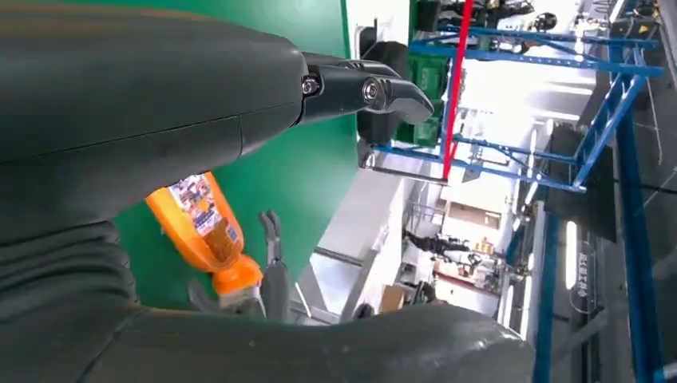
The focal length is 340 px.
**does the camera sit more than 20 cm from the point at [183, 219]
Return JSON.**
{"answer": true}

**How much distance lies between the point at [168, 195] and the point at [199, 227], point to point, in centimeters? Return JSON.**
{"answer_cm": 5.9}

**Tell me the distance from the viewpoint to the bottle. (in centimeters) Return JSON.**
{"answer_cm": 41.9}

